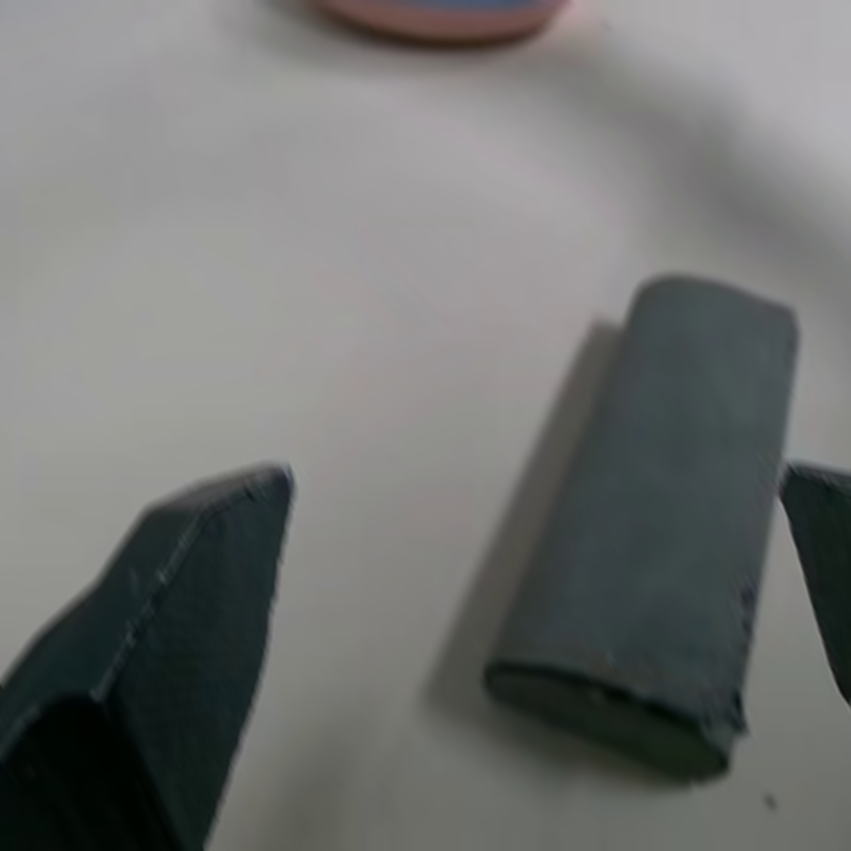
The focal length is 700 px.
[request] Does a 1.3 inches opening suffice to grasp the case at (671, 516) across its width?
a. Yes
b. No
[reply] b.
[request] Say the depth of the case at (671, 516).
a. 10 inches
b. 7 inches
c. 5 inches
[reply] b.
